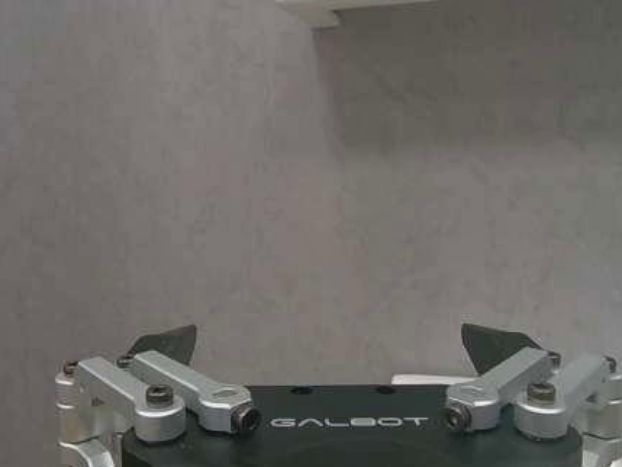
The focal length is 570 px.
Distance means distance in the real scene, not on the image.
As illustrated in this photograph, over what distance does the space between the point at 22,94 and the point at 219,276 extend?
317mm

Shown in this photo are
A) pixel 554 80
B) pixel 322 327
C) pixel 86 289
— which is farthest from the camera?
pixel 86 289

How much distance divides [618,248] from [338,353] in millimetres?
301

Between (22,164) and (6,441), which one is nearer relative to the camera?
(22,164)

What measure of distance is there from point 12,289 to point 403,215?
49.6cm

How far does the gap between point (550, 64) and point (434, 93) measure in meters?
0.11

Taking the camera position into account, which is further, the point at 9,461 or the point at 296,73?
the point at 9,461

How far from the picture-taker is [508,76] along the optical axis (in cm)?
53.7

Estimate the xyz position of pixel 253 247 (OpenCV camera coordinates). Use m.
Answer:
(-0.064, 0.014, 0.631)

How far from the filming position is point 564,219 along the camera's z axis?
55.3cm

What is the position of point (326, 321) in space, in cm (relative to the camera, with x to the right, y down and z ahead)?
(1.7, 9.5, 63.0)

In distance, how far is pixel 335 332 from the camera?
630 mm

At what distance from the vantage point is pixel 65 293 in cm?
69.6

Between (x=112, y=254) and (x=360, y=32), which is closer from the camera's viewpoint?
(x=360, y=32)

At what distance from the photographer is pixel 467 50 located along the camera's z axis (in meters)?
0.54

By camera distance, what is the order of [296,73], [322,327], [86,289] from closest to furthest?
[296,73] < [322,327] < [86,289]

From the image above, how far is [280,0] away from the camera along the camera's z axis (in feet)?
1.47

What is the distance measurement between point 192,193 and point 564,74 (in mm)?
399

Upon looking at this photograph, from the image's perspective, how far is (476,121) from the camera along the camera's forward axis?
1.811 feet

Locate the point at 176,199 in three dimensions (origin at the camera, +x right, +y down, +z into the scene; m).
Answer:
(-0.152, -0.039, 0.639)

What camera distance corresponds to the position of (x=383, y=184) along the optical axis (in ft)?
1.92

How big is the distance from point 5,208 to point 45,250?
7.3 cm

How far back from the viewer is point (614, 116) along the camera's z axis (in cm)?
52.4
